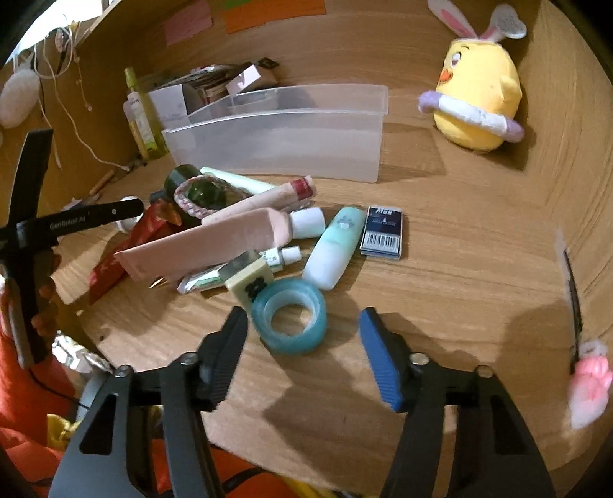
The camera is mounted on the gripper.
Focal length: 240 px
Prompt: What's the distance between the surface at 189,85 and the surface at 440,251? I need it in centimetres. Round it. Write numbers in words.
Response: Forty-four centimetres.

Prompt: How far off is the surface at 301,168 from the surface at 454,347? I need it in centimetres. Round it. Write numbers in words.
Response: Twenty-one centimetres.

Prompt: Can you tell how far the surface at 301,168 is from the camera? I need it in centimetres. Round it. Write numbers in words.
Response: Twenty-three centimetres.

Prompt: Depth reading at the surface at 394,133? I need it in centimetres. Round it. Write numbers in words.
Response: Thirty centimetres.

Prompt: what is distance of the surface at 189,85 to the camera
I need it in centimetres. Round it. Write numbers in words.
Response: Thirty centimetres.

